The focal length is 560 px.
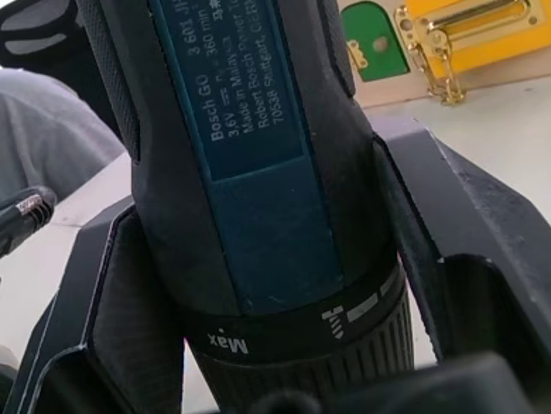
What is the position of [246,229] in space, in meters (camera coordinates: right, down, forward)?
(-0.004, 0.003, 0.072)

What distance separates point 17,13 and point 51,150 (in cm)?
37.7

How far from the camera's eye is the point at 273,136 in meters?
0.067

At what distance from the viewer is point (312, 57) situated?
66 millimetres

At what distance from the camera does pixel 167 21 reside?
61mm

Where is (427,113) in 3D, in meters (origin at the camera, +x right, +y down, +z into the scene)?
(0.120, -0.075, 0.449)

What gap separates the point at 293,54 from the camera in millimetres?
65

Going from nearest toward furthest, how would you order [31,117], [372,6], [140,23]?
[140,23]
[372,6]
[31,117]

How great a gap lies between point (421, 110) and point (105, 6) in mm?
420

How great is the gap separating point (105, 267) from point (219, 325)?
0.74 inches

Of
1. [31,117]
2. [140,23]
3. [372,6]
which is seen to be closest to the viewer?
[140,23]

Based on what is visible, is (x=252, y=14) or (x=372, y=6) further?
(x=372, y=6)

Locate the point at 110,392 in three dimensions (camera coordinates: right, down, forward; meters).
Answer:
(-0.019, 0.021, 0.063)

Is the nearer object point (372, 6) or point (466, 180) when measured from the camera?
point (466, 180)

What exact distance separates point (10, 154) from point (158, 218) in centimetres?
84.0

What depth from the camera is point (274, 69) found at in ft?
0.212

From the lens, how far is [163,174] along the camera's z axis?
0.230 ft

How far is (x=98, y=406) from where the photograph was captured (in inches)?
2.48

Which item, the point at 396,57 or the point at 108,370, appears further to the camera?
the point at 396,57

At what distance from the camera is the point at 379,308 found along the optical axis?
8.2cm

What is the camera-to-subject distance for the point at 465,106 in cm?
43.5

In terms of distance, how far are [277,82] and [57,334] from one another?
3.9cm
